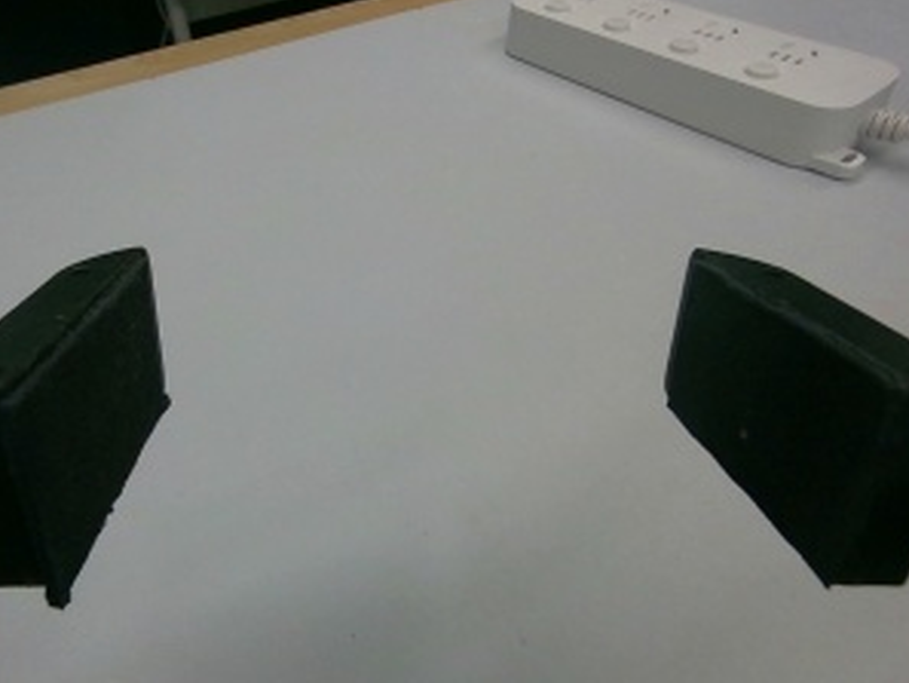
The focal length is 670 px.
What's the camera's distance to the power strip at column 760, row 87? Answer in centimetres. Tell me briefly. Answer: The power strip at column 760, row 87 appears at a camera distance of 31.4 centimetres.
